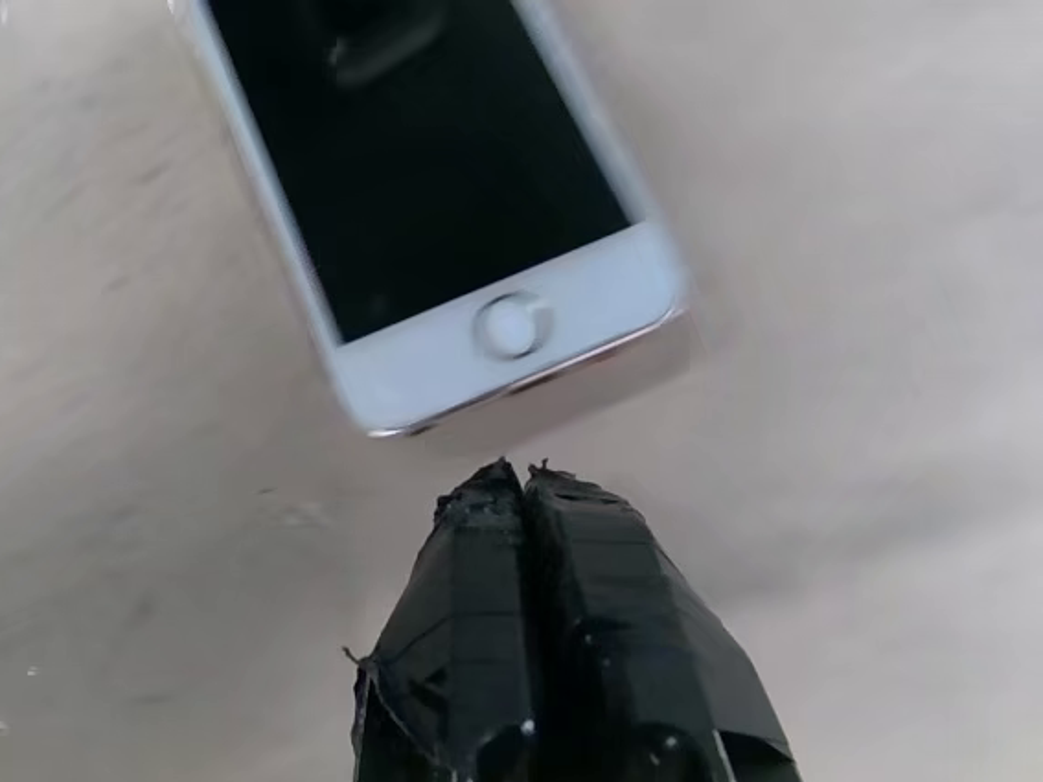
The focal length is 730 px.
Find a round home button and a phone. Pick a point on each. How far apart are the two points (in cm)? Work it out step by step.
Round home button: pixel (514, 322), depth ≈ 11.3 cm
Phone: pixel (477, 243), depth ≈ 11.4 cm
Gap in the image plane ≈ 1.4 cm
Depth gap = 11.4 - 11.3 = 0.1 cm
Distance = sqrt(gap in the image plane^2 + depth gap^2) = sqrt(1.4^2 + 0.1^2) = 1.4 cm
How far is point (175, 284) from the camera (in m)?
0.13
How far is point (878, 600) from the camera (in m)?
0.12
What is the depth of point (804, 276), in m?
0.12
